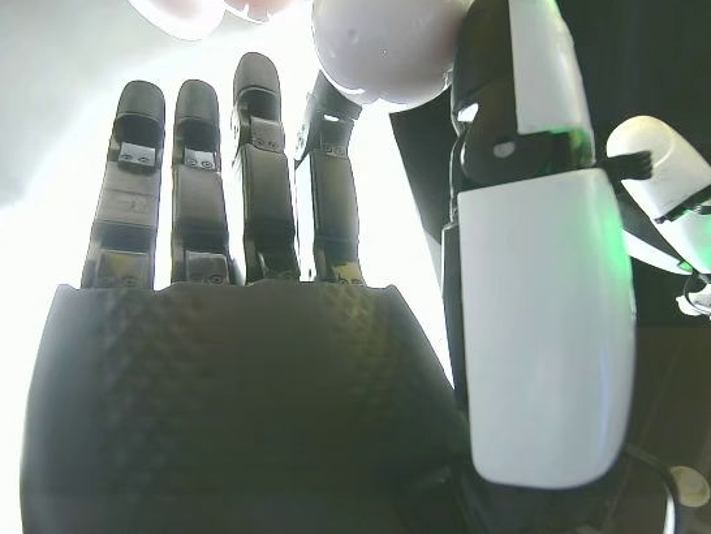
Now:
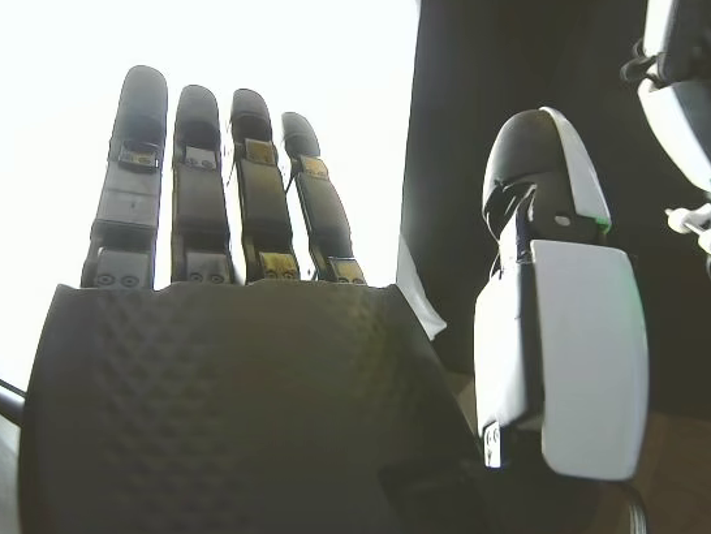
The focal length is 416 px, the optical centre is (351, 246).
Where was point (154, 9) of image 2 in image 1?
[41, 231]
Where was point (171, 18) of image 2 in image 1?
[64, 226]
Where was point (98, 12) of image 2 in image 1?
out of view
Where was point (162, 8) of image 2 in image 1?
[48, 224]
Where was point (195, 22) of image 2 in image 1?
[92, 212]
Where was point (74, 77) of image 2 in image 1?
[5, 338]
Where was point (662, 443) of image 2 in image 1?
out of view
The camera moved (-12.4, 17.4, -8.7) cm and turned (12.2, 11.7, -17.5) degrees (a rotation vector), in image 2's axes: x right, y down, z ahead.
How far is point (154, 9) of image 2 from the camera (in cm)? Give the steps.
Same point in image 1: (41, 231)
Lens distortion: too large to triangulate
Depth by eye ≈ 35.1 cm
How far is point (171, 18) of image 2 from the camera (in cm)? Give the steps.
Same point in image 1: (64, 226)
Lens distortion: too large to triangulate
Depth by eye ≈ 36.4 cm
